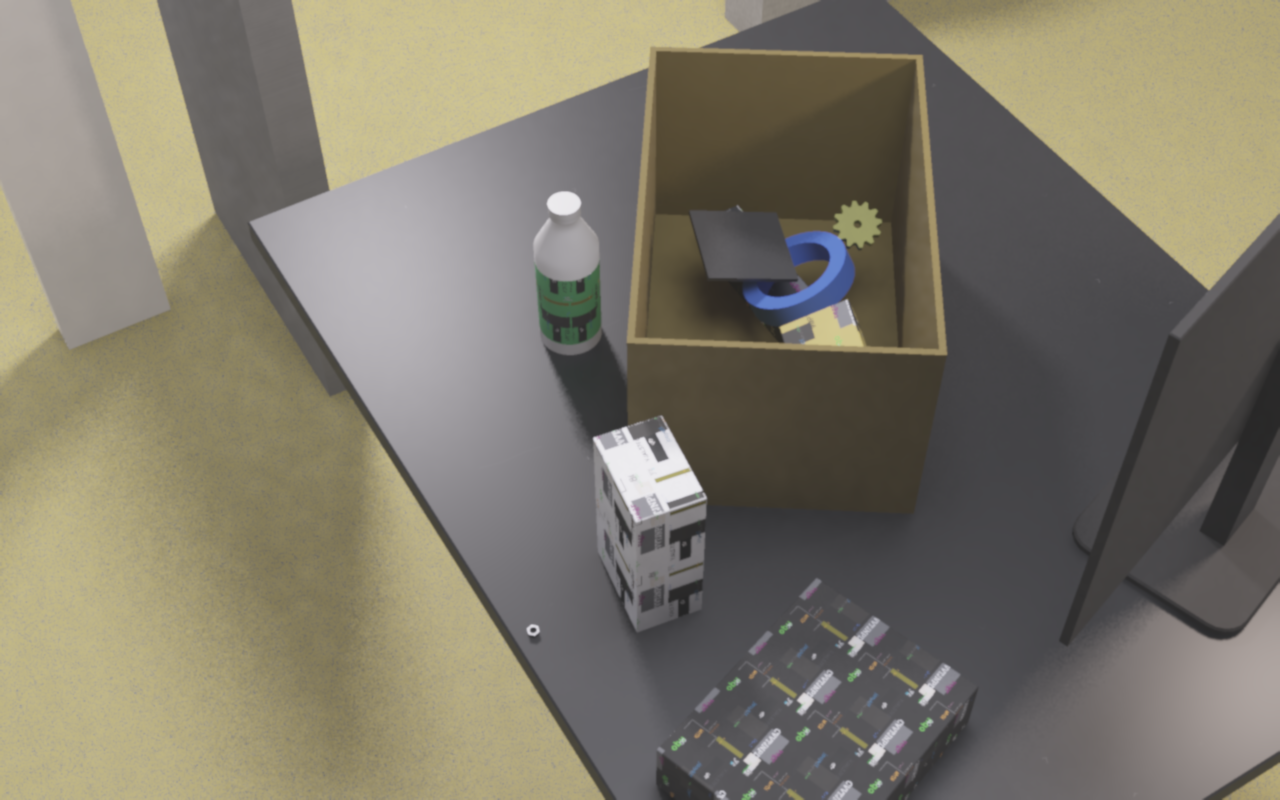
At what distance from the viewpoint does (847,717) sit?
1.329 metres

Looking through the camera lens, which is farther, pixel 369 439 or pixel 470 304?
pixel 369 439

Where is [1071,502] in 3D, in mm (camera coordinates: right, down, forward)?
(395, 94, 1536)

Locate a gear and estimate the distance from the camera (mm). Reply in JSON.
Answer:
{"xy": [857, 233], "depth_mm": 1610}

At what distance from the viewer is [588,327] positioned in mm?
1631

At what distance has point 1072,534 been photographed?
4.953 feet

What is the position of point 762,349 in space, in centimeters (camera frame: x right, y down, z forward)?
(10.0, -4.1, 136.6)

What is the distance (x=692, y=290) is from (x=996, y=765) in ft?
1.902

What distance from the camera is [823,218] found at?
1.765m

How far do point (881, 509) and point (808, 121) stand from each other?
40.4 cm

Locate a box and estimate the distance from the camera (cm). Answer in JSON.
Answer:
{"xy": [649, 522], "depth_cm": 133.0}

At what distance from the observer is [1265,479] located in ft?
4.825

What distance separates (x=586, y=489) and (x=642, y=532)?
218mm

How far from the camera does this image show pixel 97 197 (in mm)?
2653

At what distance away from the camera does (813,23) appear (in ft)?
6.500

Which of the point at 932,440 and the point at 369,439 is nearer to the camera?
the point at 932,440

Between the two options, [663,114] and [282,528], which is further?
[282,528]

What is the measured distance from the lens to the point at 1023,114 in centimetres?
321.5

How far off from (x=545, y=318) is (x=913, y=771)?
573 millimetres
